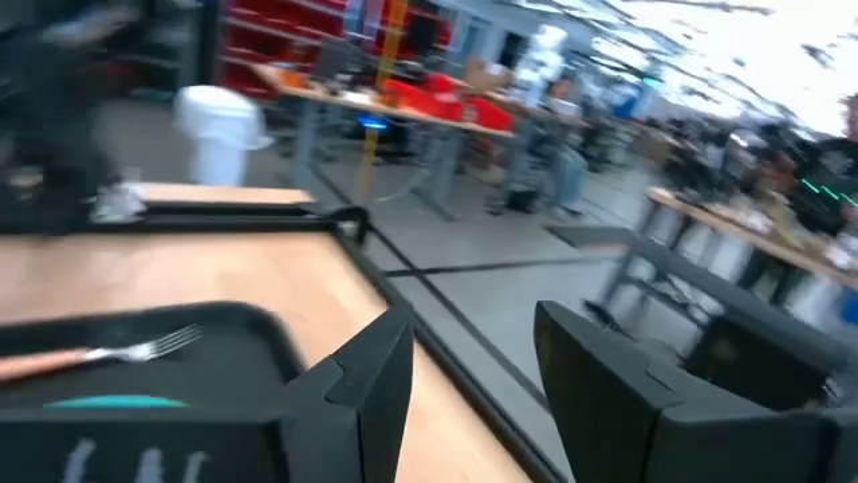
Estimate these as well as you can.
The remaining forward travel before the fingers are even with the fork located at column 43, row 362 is 21.4 cm.
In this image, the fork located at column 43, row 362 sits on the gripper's left.
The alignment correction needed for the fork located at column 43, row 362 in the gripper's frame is 34.4 cm to the left and 17.0 cm down.
